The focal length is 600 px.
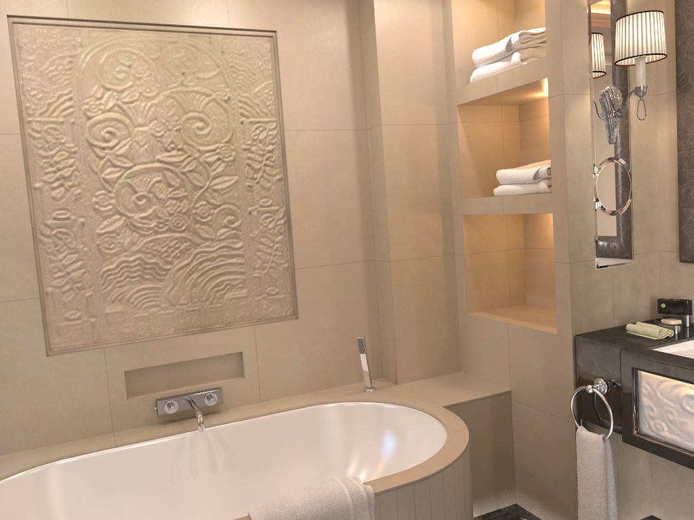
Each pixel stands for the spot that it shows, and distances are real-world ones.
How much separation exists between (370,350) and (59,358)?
1402 mm

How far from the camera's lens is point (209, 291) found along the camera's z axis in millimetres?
2675

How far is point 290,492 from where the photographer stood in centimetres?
180

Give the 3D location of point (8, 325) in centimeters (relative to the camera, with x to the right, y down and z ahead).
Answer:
(-131, 25, 233)

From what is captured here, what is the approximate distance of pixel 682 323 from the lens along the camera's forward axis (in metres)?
2.25

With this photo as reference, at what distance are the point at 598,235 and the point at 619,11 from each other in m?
0.87

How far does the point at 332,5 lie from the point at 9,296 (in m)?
1.89

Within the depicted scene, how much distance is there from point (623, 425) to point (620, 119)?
3.85ft

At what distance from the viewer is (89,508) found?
228cm

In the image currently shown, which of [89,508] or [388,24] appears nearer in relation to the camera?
[89,508]

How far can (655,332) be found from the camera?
2190mm

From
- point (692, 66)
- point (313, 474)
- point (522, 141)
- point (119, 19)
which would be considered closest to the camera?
point (692, 66)

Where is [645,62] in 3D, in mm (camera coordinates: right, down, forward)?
(1132, -749, 2278)

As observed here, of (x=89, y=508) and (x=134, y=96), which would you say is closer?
(x=89, y=508)

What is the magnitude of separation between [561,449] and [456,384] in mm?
559

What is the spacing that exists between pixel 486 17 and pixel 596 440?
198 cm

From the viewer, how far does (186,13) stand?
8.36 feet

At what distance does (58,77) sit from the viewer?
2.38 metres

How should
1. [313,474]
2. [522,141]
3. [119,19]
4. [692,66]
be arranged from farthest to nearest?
[522,141] → [313,474] → [119,19] → [692,66]

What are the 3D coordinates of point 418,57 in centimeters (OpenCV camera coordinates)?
(34, -96, 285)

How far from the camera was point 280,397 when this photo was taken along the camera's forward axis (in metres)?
2.82

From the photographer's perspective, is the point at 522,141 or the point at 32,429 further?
the point at 522,141

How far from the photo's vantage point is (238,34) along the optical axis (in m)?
2.66
